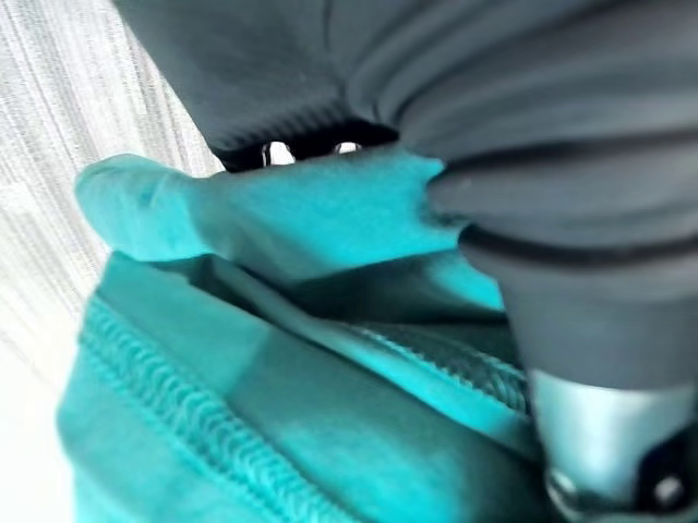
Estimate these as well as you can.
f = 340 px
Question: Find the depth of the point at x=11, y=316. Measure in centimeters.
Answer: 65.3 centimeters

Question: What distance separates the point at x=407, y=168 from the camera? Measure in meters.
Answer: 0.072 meters

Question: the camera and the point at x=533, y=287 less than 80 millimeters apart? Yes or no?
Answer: yes

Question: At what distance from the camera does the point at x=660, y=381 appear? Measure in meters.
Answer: 0.062 meters

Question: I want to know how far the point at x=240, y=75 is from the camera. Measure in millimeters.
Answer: 63 millimeters

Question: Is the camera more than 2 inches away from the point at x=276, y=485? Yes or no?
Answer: yes

